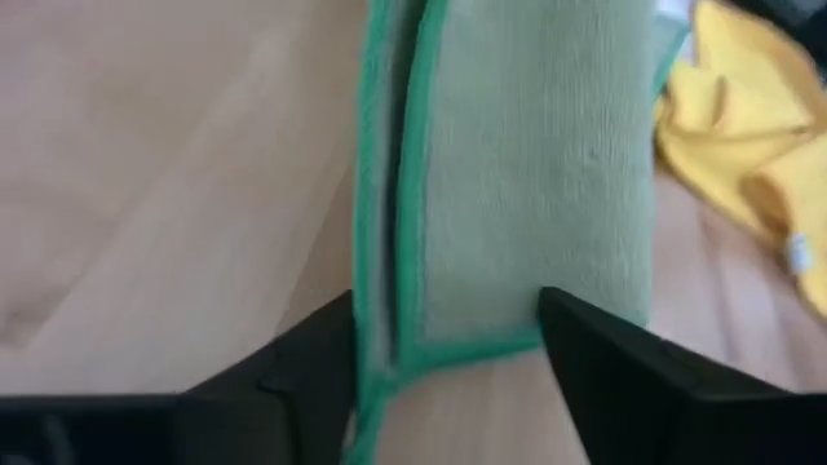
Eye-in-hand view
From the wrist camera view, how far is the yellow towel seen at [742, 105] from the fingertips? 10.7 inches.
